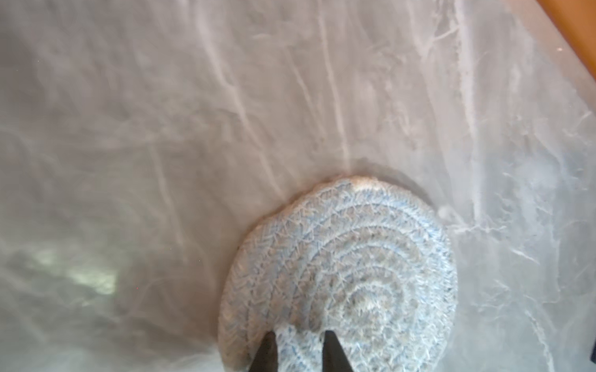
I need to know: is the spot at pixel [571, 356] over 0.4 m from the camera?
nope
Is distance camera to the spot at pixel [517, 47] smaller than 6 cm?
nope
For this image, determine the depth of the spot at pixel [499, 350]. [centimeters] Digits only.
15.0
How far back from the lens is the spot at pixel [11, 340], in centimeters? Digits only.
7.5
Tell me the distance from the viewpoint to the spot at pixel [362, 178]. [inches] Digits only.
4.3
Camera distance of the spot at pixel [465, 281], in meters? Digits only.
0.136
